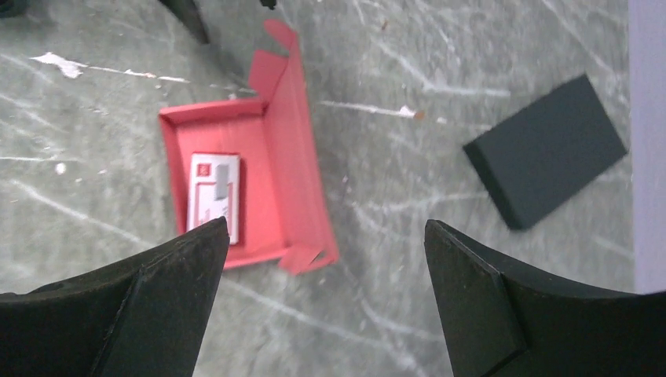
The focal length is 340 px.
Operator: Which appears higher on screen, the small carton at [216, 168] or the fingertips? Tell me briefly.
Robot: In the frame, the small carton at [216, 168] appears higher than the fingertips.
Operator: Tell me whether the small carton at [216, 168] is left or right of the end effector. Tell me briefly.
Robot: For alignment with the small carton at [216, 168], the direction of travel is left.
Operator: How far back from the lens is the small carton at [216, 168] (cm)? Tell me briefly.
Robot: Measured from the camera, the small carton at [216, 168] is 27.2 cm away.
